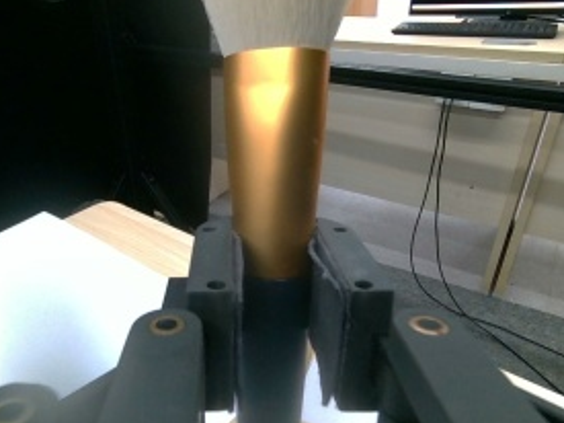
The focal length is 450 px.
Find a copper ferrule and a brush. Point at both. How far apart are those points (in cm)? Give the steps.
Copper ferrule: at (275, 77), depth ≈ 8.0 cm
Brush: at (275, 17), depth ≈ 7.6 cm
Offset in the image plane ≈ 0.9 cm
Depth offset = 8.0 − 7.6 = 0.4 cm
Straight-line distance = √(offset in the image plane² + depth offset²) = √(0.9² + 0.4²) = 1.0 cm
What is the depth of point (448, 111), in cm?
122.1
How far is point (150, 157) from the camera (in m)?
1.474
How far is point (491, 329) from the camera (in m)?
1.321
